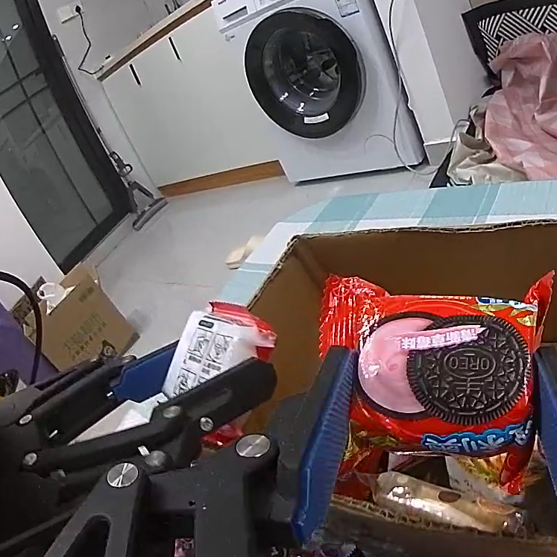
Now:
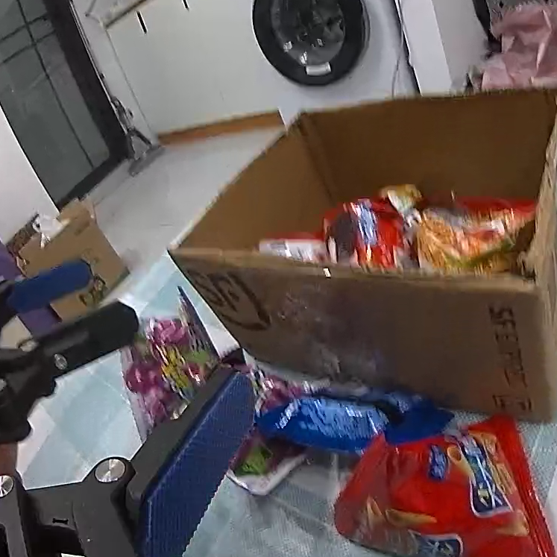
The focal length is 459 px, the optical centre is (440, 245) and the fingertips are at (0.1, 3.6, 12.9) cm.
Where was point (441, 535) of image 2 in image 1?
out of view
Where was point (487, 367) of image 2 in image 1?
out of view
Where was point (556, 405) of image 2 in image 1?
out of view
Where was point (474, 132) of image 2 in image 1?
[496, 264]
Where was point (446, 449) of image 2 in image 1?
out of view
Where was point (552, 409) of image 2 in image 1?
out of view
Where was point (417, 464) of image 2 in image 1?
out of view
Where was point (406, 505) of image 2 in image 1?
out of view
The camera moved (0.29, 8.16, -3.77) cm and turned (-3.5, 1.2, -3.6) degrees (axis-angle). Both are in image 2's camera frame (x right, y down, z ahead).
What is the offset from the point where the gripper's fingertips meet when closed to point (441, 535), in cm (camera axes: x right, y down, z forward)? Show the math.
Same point in image 1: out of view, so can't triangulate
Depth: about 16.8 cm
Right of the camera: about 0.0 cm
Down from the camera: about 12.4 cm
From the fingertips = (right, down, depth) - fingertips = (0.0, 12.4, 16.8) - (0.1, 3.6, 12.9) = (-0.1, 8.8, 3.9) cm
Between the fingers? no
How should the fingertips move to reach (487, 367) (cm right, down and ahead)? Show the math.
Same point in image 1: out of view, so can't triangulate
Depth: about 21.5 cm
Right of the camera = (x - centre x) * depth / focal length = (487 - 440) * 21.5 / 459 = 2.2 cm
Down from the camera = (y - centre y) * depth / focal length = (367 - 245) * 21.5 / 459 = 5.7 cm
From the fingertips = (right, down, depth) - fingertips = (2.2, 5.7, 21.5) - (0.1, 3.6, 12.9) = (2.1, 2.1, 8.6) cm
Between the fingers? no
